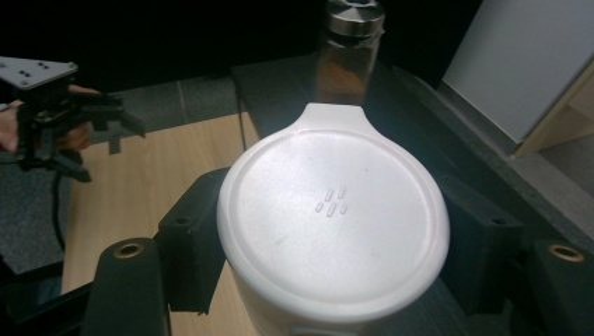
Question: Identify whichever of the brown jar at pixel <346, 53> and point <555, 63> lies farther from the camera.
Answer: point <555, 63>

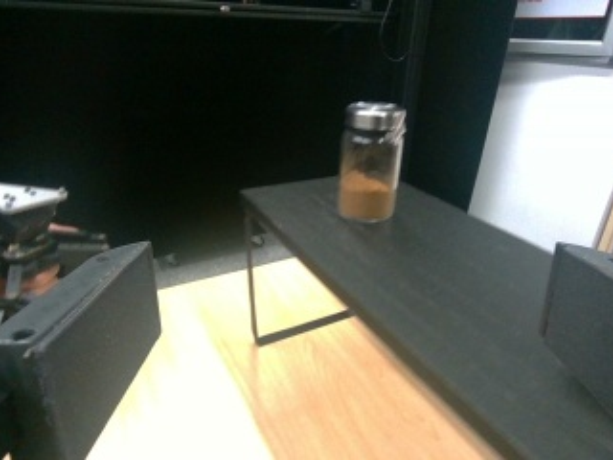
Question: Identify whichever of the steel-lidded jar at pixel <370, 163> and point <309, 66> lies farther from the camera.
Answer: point <309, 66>

